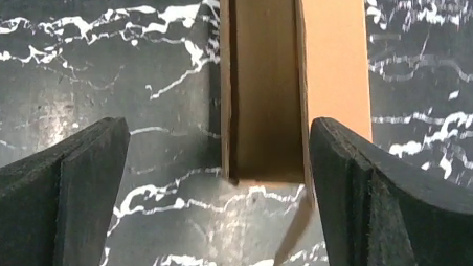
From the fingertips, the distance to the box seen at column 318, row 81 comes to 9 centimetres.
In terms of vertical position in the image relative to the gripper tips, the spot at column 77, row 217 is further down.
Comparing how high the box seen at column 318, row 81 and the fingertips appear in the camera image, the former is higher.
